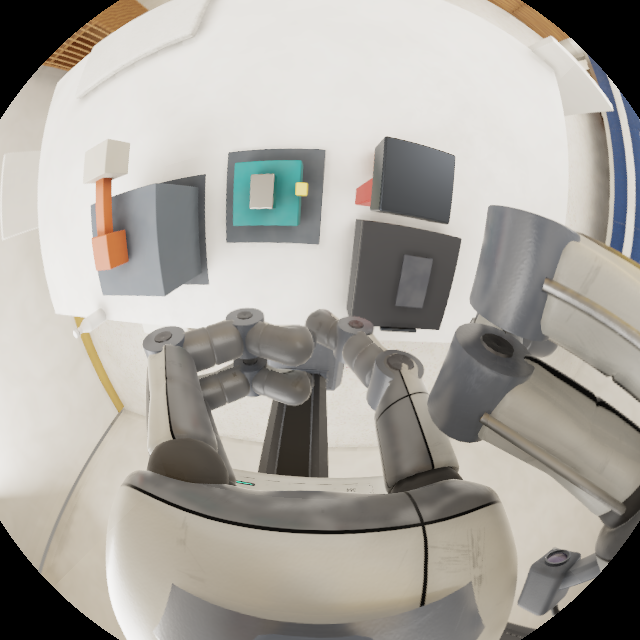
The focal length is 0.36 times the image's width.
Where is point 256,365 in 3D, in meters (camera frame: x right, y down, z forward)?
(-0.028, 0.020, 0.097)

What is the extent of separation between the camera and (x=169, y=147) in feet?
1.086

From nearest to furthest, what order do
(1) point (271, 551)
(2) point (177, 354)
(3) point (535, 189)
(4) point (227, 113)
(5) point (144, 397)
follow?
(1) point (271, 551) → (2) point (177, 354) → (4) point (227, 113) → (3) point (535, 189) → (5) point (144, 397)

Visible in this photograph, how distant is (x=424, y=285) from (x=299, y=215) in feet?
0.876

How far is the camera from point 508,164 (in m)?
0.332

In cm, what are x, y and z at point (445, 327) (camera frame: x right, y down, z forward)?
(33.0, 2.0, 53.6)

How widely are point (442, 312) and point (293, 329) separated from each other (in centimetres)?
43.5

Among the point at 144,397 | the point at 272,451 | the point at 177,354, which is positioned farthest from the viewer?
the point at 144,397

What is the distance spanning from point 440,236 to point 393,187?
28.3 cm

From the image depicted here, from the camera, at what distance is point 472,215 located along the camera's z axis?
40.5 cm

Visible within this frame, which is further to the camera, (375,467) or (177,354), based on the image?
(375,467)

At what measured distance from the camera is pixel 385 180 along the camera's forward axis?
0.447ft

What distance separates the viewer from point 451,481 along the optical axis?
0.034 metres

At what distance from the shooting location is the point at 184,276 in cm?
40.0

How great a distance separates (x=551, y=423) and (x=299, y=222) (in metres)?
0.435

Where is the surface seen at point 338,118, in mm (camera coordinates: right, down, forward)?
(37, -400, 327)

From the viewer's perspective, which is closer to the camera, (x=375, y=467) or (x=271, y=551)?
(x=271, y=551)

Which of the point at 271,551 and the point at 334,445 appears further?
the point at 334,445

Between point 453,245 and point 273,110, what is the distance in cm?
45.0

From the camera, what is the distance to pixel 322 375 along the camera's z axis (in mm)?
1242

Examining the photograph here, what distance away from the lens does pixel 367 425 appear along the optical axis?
6.156 feet

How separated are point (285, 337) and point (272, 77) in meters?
0.556

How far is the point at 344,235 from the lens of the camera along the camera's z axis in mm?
441
